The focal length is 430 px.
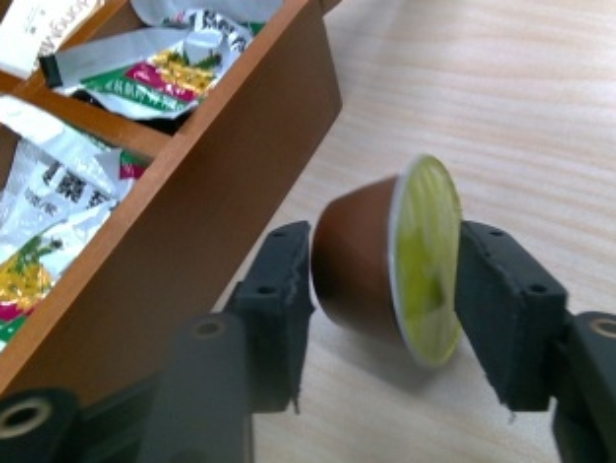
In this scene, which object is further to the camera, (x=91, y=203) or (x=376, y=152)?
(x=376, y=152)

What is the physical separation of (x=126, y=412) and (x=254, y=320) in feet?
0.072

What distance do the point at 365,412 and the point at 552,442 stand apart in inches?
1.96

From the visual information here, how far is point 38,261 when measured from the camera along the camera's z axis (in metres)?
0.116

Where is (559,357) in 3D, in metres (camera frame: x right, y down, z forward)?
(0.040, 0.020, 0.065)

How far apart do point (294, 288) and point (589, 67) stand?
15.4cm

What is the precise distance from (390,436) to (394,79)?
5.27 inches

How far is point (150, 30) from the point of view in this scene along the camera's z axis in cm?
15.6

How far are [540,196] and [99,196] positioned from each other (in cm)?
13.7

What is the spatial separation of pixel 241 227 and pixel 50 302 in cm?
5.9

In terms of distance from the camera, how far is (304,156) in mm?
161

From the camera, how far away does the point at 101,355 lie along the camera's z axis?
0.368ft

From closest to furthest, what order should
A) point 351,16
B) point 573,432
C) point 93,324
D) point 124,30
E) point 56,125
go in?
point 573,432 → point 93,324 → point 56,125 → point 124,30 → point 351,16

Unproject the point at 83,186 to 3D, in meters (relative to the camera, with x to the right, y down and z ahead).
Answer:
(-0.063, -0.013, 0.127)

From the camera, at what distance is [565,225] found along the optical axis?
13.0cm

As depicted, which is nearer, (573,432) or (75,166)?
(573,432)

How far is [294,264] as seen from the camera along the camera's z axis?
83mm

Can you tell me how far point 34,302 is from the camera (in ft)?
0.363

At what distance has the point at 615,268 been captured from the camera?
0.121m

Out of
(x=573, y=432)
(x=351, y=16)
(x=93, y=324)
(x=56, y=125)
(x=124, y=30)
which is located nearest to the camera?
(x=573, y=432)

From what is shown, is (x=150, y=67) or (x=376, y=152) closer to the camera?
(x=150, y=67)

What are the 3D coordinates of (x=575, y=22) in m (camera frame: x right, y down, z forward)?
(0.111, -0.087, 0.166)

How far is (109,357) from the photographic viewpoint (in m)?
0.114
